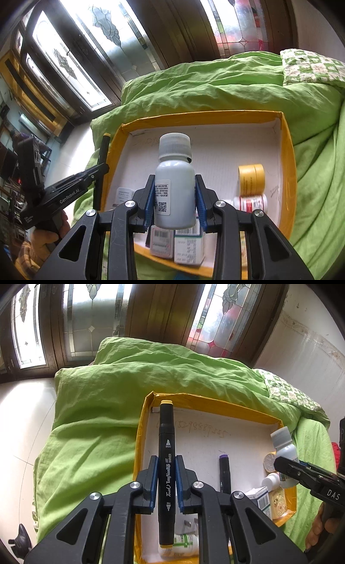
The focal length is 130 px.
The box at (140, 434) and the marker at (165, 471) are 2.2 inches apart.
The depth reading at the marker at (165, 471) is 4.1 inches.
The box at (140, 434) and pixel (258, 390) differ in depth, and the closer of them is the box at (140, 434).
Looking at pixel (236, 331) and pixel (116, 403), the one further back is pixel (236, 331).
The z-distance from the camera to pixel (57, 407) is 6.3 inches.
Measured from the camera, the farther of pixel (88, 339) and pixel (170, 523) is pixel (88, 339).
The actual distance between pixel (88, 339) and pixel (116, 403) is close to 35.5 inches.
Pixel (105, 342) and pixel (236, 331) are 33.4 inches apart.
